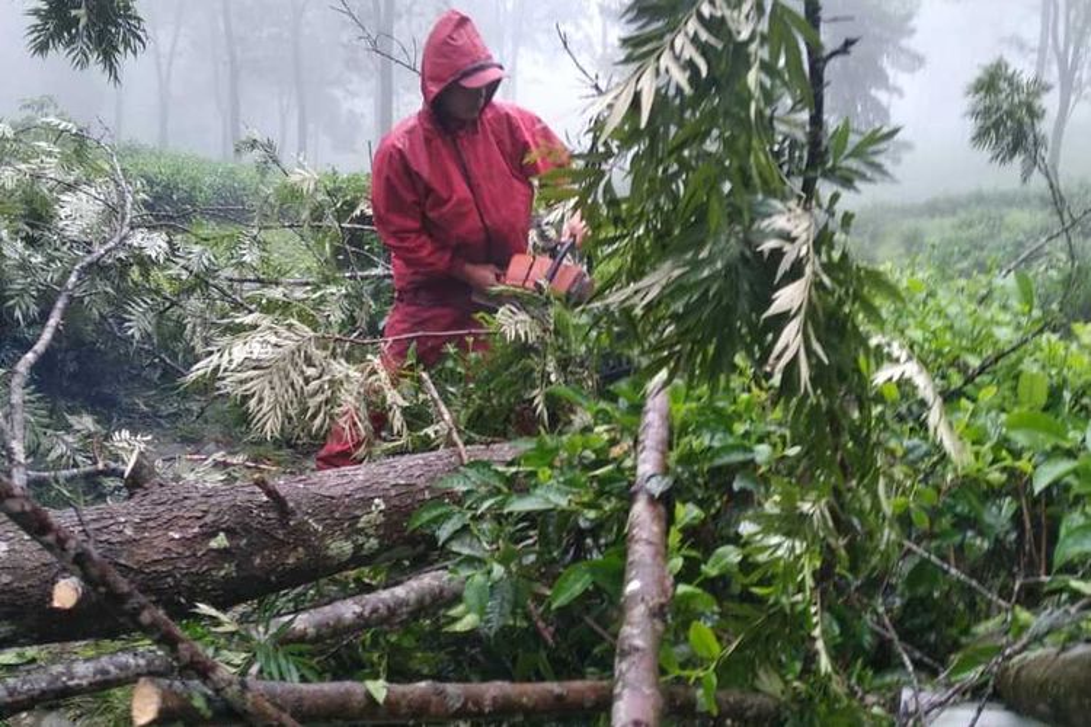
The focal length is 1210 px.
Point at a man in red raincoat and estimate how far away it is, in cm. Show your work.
Location: (453, 202)
Edges: (348, 464), (488, 50)
Size in pixels = √((488 − 348)² + (464 − 50)²) = 437 px
Actual size ≈ 147.4 cm
Distance = focal length × actual size ÷ size in pixels = 1210 × 147.4 ÷ 437 = 408.1 cm
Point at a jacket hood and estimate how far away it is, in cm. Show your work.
Location: (451, 54)
Edges: (425, 102), (472, 21)
Size in pixels = √((472 − 425)² + (102 − 21)²) = 94 px
Actual size ≈ 30.5 cm
Distance = focal length × actual size ÷ size in pixels = 1210 × 30.5 ÷ 94 = 392.6 cm
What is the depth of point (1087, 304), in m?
4.096
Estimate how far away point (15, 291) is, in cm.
456.2
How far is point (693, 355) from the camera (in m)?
2.195
